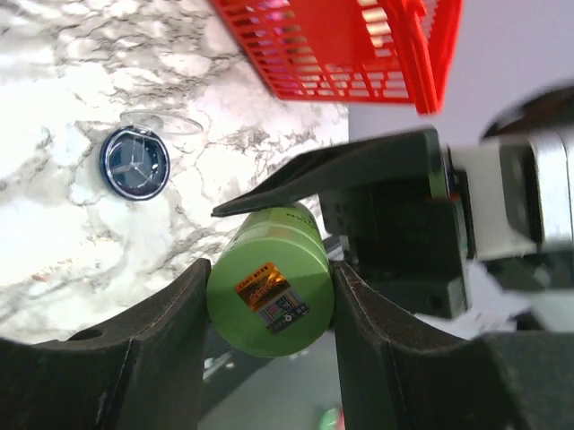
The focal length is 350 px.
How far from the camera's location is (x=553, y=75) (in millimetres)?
612

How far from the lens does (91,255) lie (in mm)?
331

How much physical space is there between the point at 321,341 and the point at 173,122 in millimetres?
544

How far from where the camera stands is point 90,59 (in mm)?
315

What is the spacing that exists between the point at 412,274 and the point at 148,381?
15.5 centimetres

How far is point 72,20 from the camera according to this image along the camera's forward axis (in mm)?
300

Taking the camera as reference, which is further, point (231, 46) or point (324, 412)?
point (324, 412)

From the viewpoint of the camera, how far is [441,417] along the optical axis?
46mm

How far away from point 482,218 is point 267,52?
0.381 meters

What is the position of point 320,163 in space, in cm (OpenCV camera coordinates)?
(1.9, -3.4, 21.7)

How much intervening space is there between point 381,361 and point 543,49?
0.774 metres

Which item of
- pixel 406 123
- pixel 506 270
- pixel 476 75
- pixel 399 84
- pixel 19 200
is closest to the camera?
pixel 506 270

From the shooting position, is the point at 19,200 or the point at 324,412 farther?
the point at 324,412

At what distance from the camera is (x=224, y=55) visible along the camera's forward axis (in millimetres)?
453

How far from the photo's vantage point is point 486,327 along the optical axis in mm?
465

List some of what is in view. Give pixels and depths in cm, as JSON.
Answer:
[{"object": "red basket", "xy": [350, 46], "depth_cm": 39.2}]

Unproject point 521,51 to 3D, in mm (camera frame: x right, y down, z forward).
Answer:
(422, -306, 632)

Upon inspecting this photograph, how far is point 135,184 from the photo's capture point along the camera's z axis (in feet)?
1.160
